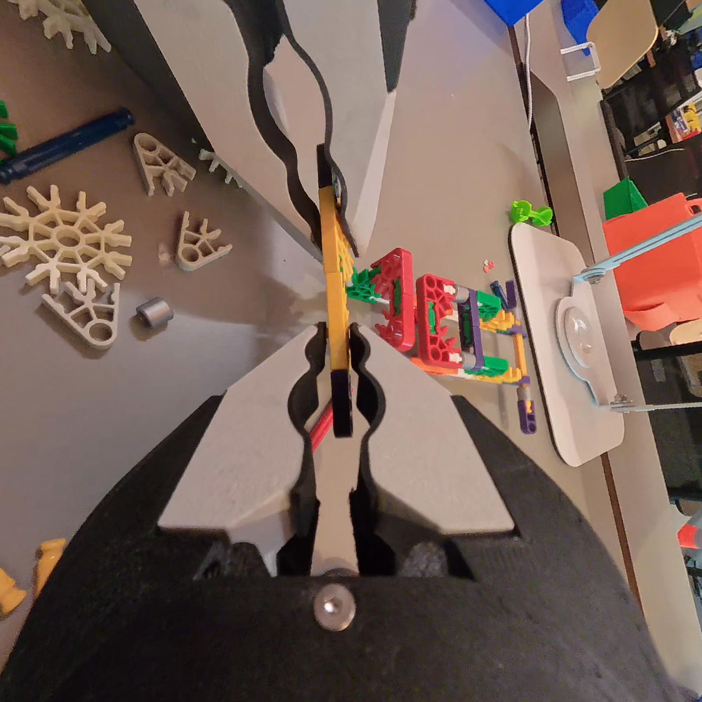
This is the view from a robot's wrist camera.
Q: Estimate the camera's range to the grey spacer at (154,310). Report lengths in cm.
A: From the lens, the grey spacer at (154,310) is about 13 centimetres away.
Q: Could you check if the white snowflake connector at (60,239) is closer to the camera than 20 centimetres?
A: yes
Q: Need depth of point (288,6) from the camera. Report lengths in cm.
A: The camera is separated from point (288,6) by 10 centimetres.
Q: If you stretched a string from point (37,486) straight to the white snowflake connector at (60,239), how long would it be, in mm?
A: In the real scene, point (37,486) and the white snowflake connector at (60,239) are separated by 82 millimetres, point to point.
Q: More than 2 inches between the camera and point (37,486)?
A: yes
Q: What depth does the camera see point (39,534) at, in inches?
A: In this image, the depth of point (39,534) is roughly 4 inches.
